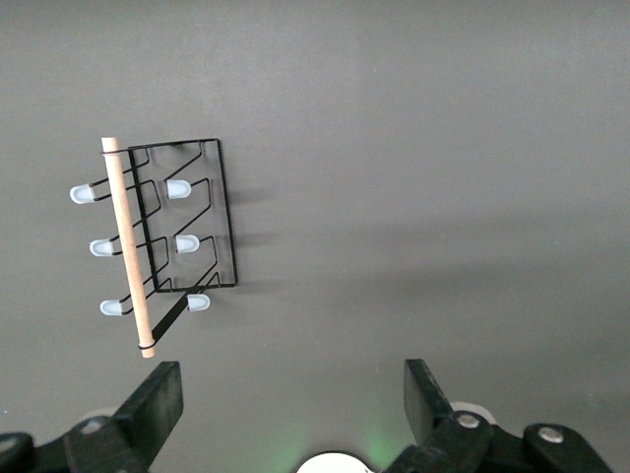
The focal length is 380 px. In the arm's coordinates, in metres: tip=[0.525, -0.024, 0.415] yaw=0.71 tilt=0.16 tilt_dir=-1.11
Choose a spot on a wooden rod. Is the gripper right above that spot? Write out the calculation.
Wooden rod: at (110, 143)
Going straight down, the gripper lands at: (321, 215)
Error right in the picture ≈ -0.206 m
Error up in the picture ≈ 0.109 m
Picture right, in the arm's axes = (cos(yaw), sin(yaw)) = (cos(0.71), sin(0.71)) = (0.758, 0.652)
Picture up, in the arm's axes = (-sin(yaw), cos(yaw)) = (-0.652, 0.758)
Move = error right · picture right + error up · picture up = -0.206 · (0.758, 0.652) + 0.109 · (-0.652, 0.758) = (-0.227, -0.052) m
Target = tip + move = (0.525, -0.024) + (-0.227, -0.052) = (0.298, -0.076) m
Length of the move = √((-0.227)² + (-0.052)²) = 0.233 m
Lined up (within 0.02 m)? 0.233 ≥ 0.02, so no
